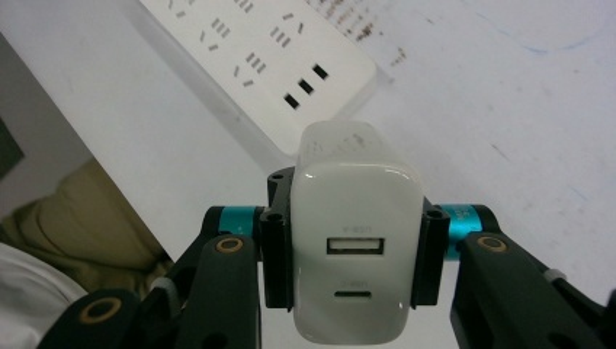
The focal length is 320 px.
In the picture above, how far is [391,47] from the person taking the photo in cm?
23.4

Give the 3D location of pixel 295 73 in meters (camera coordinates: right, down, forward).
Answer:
(-0.008, -0.069, 0.216)

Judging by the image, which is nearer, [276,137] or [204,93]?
[276,137]

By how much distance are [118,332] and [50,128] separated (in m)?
1.182

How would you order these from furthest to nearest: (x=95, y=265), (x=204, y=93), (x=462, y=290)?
(x=95, y=265)
(x=204, y=93)
(x=462, y=290)

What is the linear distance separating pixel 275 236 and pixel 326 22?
0.183 meters

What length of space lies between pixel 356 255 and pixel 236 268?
3.0cm

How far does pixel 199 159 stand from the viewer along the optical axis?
0.858ft

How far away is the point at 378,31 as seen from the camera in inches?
9.34

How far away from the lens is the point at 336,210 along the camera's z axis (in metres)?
0.073

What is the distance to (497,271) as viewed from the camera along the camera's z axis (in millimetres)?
62

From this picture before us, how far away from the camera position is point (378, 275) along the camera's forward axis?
79 mm

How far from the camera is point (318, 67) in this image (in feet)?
0.697

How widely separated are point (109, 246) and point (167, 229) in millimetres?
263

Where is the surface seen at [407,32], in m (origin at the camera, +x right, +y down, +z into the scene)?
(0.074, -0.105, 0.233)

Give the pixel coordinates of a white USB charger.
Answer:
(342, 153)

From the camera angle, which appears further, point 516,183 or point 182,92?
point 182,92

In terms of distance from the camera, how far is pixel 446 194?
0.715 feet
